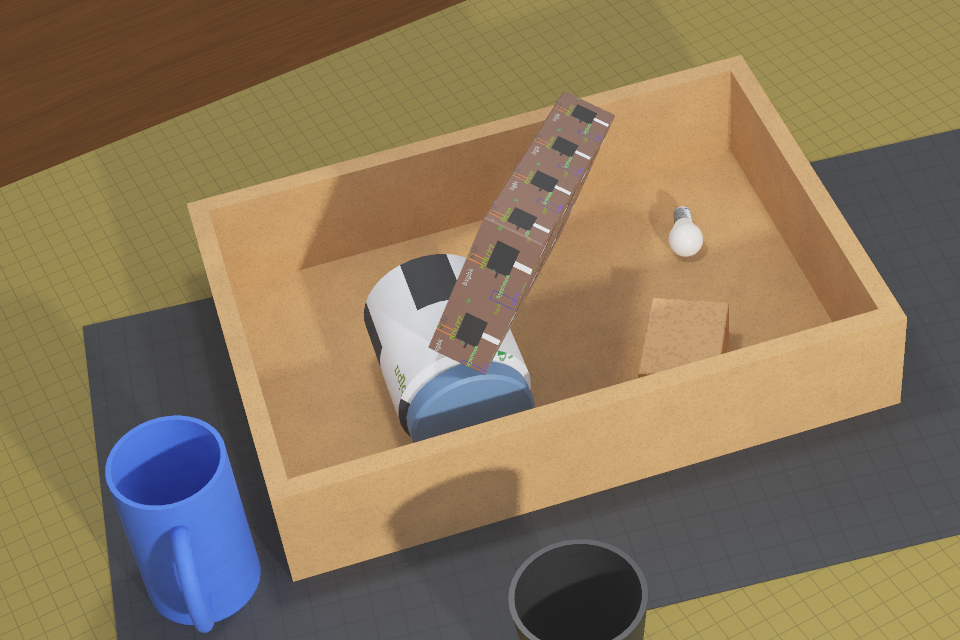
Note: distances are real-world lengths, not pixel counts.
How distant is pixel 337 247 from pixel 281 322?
6.7 cm

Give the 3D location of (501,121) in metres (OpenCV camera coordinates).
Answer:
(0.014, -0.130, 1.308)

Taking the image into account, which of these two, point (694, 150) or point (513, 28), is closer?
point (694, 150)

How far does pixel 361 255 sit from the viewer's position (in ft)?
4.39

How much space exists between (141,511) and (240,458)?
162mm

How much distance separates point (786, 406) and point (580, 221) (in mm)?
230

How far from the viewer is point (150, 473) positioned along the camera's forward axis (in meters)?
1.14

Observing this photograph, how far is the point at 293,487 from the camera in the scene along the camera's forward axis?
111.0cm

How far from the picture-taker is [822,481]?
117.2cm

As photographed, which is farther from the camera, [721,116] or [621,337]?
[721,116]

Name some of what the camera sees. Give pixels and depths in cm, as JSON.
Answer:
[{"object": "bulb", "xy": [685, 233], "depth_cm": 129.1}, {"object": "jar", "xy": [428, 374], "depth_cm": 115.7}]

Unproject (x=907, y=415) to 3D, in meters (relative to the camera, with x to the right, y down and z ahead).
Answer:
(0.257, 0.057, 1.200)

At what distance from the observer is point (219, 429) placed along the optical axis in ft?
4.09

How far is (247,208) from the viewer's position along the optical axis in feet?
4.21

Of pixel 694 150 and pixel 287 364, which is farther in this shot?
pixel 694 150

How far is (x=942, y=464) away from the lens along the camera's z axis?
1.17 metres

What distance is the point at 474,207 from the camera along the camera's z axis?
134.0 cm

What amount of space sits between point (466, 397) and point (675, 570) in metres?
0.15
